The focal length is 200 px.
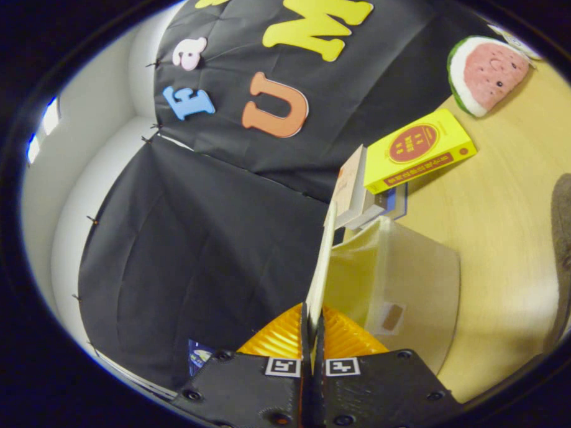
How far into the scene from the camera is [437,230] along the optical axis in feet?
0.958

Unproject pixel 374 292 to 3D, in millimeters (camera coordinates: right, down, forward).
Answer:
(77, 82, 154)

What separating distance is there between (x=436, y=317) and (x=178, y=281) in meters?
1.129

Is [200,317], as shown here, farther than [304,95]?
Yes

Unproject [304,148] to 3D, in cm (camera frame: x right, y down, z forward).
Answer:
(7.8, -35.4, 89.2)

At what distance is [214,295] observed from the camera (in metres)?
0.948

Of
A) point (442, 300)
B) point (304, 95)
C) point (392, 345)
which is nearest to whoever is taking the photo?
point (392, 345)

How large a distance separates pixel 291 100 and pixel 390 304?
0.839m

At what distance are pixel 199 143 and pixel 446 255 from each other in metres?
1.325

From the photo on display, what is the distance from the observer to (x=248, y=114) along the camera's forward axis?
841 millimetres

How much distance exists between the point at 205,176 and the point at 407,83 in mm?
1157

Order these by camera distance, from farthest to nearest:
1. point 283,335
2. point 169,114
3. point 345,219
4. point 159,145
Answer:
point 159,145 > point 169,114 > point 345,219 > point 283,335

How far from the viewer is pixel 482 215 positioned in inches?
7.70

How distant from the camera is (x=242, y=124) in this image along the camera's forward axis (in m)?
0.907

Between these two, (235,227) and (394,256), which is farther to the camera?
(235,227)

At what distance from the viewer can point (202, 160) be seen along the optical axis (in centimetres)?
116.2

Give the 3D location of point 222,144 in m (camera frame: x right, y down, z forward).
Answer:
(-0.387, -0.459, 1.071)

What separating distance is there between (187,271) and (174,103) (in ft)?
3.692

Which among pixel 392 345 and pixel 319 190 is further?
pixel 319 190

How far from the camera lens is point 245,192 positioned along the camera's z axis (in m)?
1.127

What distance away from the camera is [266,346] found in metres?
0.080

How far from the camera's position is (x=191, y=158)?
116.4 centimetres

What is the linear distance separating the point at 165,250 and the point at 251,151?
0.795 m
